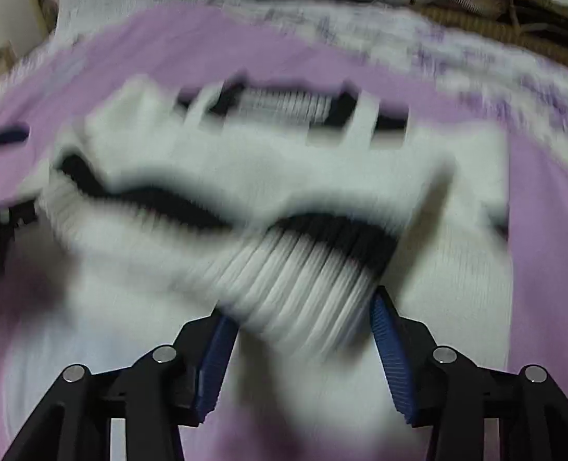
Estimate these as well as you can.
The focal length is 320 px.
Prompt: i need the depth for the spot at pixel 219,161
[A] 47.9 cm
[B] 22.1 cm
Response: [B] 22.1 cm

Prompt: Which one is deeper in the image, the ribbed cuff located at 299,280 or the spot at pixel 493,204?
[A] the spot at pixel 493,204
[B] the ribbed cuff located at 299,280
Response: [A] the spot at pixel 493,204

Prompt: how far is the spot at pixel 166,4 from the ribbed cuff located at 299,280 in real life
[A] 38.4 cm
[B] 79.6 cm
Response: [B] 79.6 cm

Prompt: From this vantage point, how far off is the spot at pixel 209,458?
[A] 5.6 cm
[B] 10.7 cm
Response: [B] 10.7 cm

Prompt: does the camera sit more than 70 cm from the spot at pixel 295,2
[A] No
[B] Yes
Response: [A] No

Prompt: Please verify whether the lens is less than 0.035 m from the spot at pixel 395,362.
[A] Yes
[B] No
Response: [B] No

